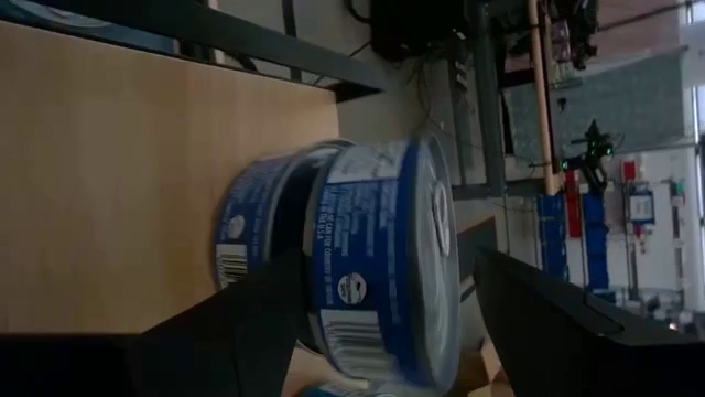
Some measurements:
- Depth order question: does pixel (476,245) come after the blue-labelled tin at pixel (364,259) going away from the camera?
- yes
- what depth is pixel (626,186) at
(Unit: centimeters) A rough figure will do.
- 351 cm
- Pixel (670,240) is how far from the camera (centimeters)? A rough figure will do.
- 342 cm
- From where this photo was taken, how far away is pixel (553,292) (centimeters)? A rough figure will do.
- 7 cm
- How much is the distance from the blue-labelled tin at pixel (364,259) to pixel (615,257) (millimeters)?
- 4525 mm
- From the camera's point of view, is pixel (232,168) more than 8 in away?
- no
